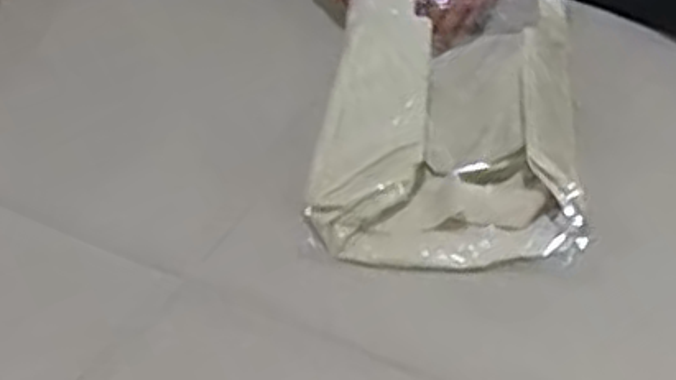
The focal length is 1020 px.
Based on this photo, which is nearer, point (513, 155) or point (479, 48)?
point (513, 155)

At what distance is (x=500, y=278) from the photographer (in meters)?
0.847

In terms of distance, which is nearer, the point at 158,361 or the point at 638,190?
the point at 158,361

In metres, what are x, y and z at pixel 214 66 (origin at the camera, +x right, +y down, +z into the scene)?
(-0.137, -0.139, 1.157)

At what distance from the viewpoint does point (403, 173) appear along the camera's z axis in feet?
2.892

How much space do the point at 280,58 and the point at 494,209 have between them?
1.250 ft

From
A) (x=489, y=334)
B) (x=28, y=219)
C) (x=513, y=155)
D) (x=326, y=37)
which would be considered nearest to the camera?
(x=489, y=334)

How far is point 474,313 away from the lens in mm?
828

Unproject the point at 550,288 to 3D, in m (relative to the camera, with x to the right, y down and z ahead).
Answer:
(0.173, 0.081, 0.826)

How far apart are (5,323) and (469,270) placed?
0.413 m

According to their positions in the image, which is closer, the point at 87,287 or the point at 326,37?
the point at 87,287

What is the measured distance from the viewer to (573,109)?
948 millimetres

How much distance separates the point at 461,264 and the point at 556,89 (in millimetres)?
208

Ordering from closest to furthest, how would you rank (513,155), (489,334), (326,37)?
1. (489,334)
2. (513,155)
3. (326,37)

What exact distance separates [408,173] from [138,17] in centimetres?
44.2

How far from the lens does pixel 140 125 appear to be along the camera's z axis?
1.116 meters

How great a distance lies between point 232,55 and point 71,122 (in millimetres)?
188

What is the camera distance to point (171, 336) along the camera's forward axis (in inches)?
33.57

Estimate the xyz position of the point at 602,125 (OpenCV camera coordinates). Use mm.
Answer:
(253, -61, 954)

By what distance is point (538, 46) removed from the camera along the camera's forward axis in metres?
0.957

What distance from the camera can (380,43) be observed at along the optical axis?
0.961 m

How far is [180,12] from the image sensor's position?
3.880 ft

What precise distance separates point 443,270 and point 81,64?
1.635 feet
